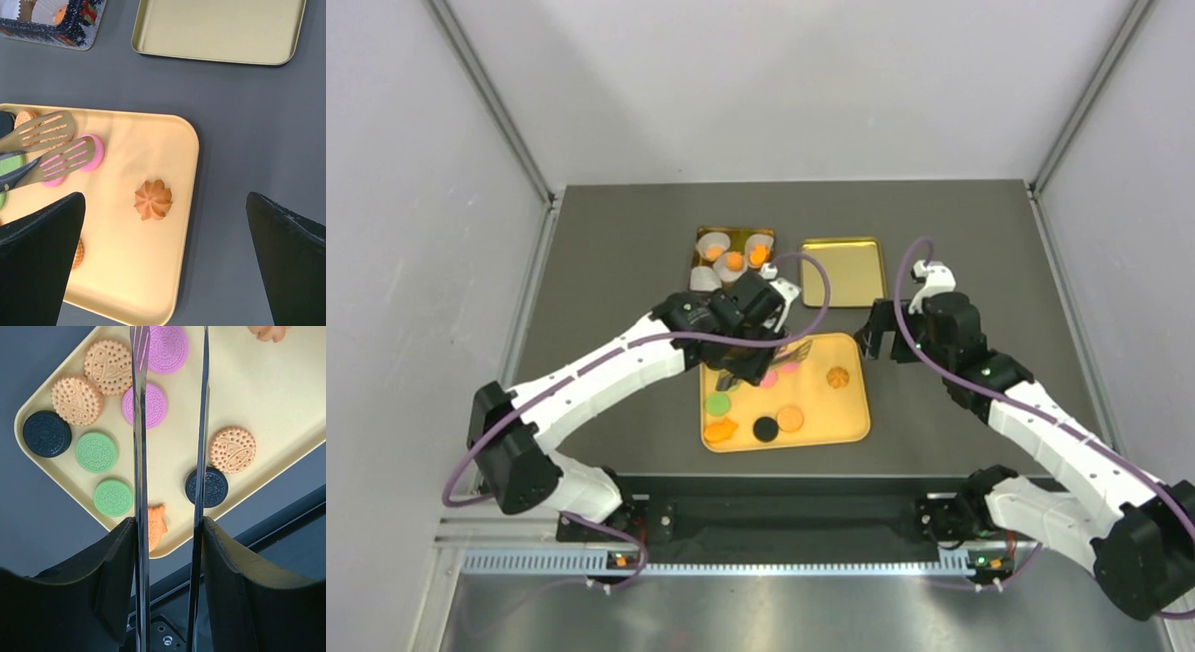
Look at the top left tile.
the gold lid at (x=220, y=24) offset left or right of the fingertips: 5.7 centimeters to the right
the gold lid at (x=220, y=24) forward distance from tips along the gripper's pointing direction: 22.1 centimeters
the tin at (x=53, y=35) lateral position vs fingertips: 13.6 centimeters to the left
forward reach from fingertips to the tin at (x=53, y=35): 24.2 centimeters
